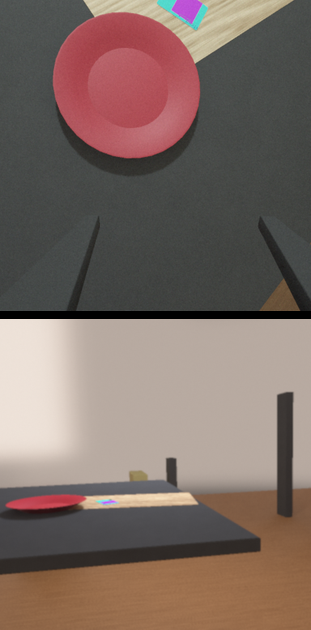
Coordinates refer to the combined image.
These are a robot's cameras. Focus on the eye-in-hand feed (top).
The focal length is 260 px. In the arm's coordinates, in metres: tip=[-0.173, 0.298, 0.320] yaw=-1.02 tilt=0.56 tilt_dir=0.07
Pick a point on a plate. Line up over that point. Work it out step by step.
Plate: pixel (126, 85)
Spot straight below the gripper: (110, 183)
Gap right in the image ~ 0.023 m
Gap up in the image ~ 0.162 m
Image right, in the arm's axes = (cos(yaw), sin(yaw)) = (cos(-1.02), sin(-1.02)) = (0.523, -0.852)
Image up, in the arm's axes = (-sin(yaw), cos(yaw)) = (0.852, 0.523)
Move = gap right * image right + gap up * image up = 0.023 * (0.523, -0.852) + 0.162 * (0.852, 0.523) = (0.150, 0.065) m
New position = tip + move = (-0.173, 0.298) + (0.150, 0.065) = (-0.023, 0.363) m
Length of the move = sqrt(0.150**2 + 0.065**2) = 0.163 m
Lined up already (within 0.02 m)? 0.163 >= 0.02, so no
